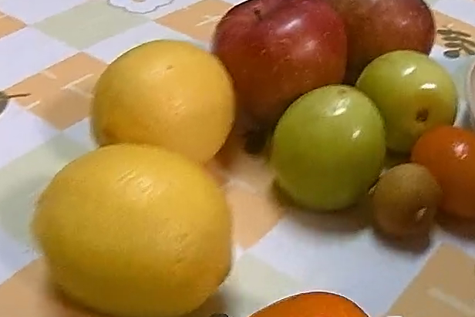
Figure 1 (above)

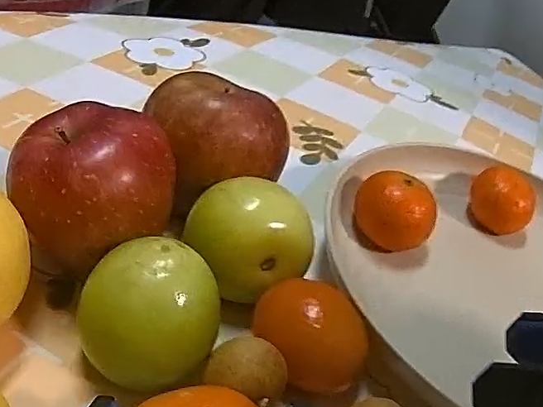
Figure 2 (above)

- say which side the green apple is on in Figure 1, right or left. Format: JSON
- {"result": "right"}
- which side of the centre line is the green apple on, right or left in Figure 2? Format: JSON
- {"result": "left"}
